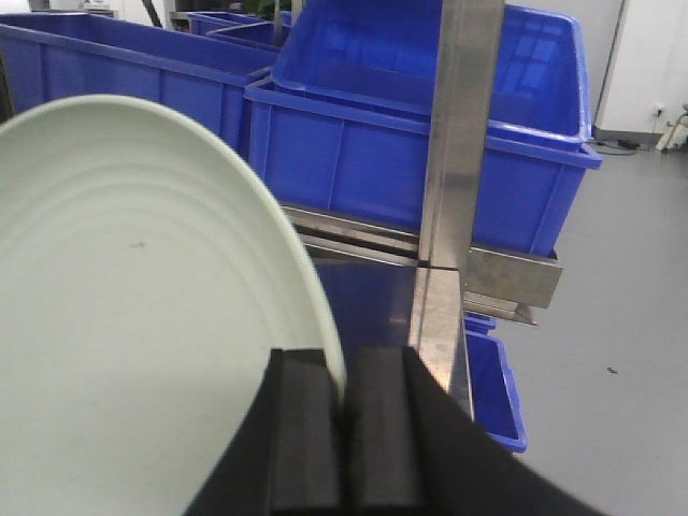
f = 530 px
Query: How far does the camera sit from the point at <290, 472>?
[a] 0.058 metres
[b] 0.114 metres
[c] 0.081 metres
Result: c
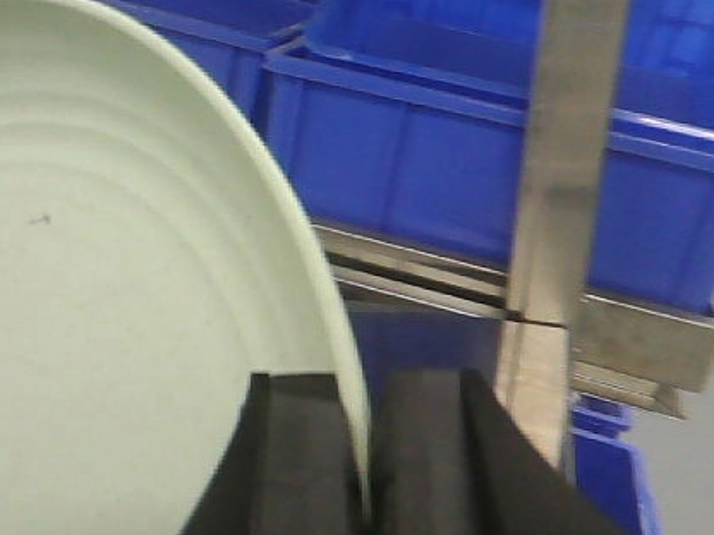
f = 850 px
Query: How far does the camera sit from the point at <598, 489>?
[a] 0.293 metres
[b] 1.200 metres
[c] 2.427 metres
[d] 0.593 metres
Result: b
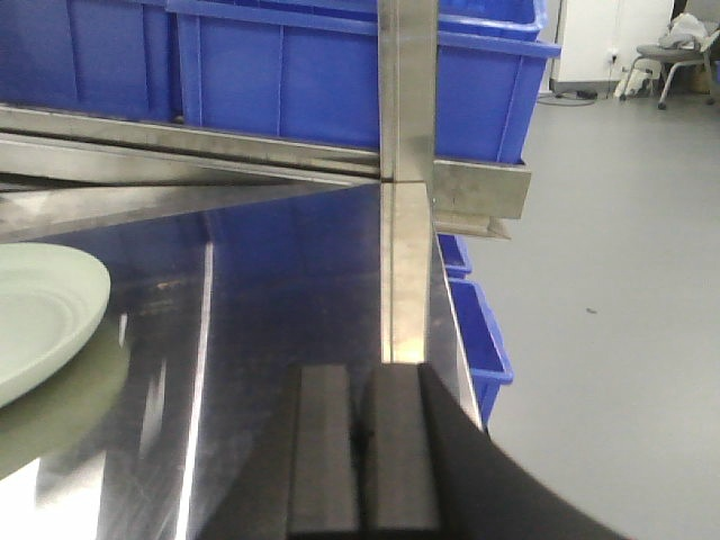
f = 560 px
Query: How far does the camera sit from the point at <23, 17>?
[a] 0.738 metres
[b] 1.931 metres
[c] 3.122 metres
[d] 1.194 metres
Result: a
